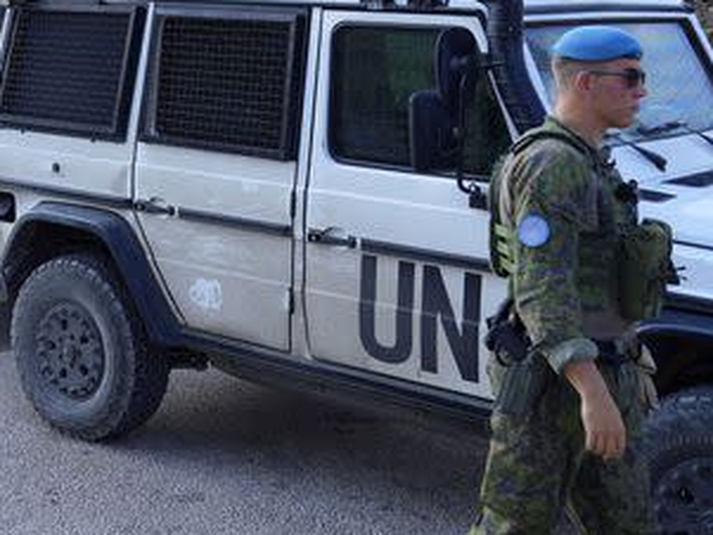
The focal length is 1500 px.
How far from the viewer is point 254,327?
219 inches

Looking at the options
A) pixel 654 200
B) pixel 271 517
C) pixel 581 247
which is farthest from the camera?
pixel 271 517

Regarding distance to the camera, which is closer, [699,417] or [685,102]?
[699,417]

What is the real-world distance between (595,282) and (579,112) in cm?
42

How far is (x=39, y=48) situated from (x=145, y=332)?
133cm

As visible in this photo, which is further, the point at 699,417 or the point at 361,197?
the point at 361,197

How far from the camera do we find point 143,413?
619 cm

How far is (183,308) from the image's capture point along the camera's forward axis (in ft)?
19.1

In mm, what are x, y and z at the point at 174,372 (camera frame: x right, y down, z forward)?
(-909, 523, 7465)

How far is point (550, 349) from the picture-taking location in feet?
11.6

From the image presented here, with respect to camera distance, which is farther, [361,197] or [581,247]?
[361,197]

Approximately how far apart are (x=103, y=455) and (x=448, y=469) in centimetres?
142

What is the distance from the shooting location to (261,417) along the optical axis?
679 cm

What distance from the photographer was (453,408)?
4.99m

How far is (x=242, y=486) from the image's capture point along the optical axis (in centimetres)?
589

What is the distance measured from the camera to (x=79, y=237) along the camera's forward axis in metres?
6.28

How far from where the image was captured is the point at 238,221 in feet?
18.1

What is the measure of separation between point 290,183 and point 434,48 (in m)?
0.76

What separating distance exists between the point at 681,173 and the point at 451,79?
2.93ft

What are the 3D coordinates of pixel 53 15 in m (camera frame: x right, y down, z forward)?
(-1.29, -1.07, 6.28)

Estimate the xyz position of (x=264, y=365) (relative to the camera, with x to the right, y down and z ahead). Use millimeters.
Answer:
(-347, 366, 5620)

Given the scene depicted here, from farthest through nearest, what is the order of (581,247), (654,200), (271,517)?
(271,517)
(654,200)
(581,247)

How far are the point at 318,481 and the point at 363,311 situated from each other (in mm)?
1075
